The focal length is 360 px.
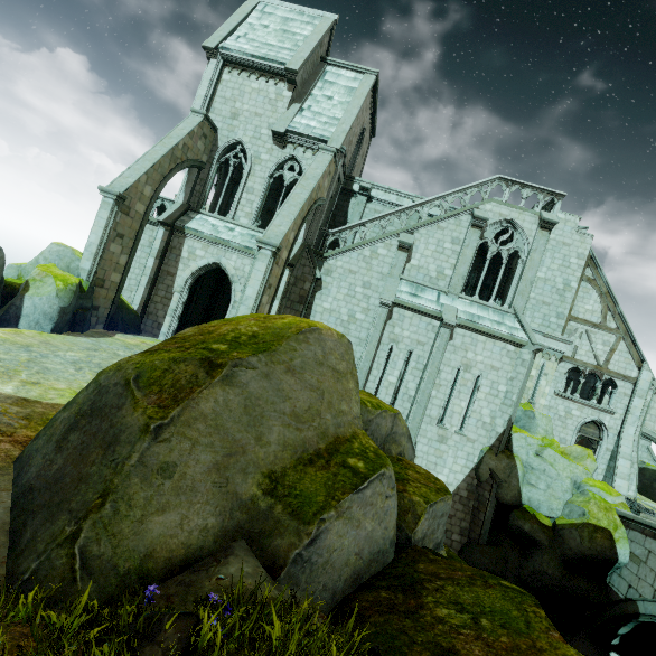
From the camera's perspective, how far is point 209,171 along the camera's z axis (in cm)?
1942

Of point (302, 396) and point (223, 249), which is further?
point (223, 249)

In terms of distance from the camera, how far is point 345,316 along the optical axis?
19.1 metres

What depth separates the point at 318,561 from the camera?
455 centimetres

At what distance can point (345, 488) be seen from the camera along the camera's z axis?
5.24m

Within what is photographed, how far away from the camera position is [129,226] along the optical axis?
15.7 m

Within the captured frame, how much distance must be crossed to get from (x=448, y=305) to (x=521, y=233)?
17.9ft

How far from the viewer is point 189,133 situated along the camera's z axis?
690 inches

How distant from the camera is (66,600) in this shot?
10.8 feet

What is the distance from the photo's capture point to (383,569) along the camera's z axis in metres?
5.73

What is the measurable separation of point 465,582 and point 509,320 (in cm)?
1468

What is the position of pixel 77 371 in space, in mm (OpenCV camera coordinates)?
(-6794, 1167, 9767)

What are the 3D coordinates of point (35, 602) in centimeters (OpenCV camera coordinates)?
(-252, 236, 311)

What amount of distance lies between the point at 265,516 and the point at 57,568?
2.15 m

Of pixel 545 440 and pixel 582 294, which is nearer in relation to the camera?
pixel 545 440

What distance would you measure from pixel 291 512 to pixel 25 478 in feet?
11.2

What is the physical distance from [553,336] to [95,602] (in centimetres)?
2217

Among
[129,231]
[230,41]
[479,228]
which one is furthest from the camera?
[230,41]

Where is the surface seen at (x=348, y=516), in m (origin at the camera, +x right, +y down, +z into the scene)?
(0.29, 2.65, 5.05)

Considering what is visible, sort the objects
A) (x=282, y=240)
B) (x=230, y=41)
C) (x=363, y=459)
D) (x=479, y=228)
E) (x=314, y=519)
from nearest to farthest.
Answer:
(x=314, y=519) → (x=363, y=459) → (x=282, y=240) → (x=479, y=228) → (x=230, y=41)

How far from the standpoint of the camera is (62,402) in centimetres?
757

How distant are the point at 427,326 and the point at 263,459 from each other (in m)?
13.9

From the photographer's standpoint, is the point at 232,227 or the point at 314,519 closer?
the point at 314,519
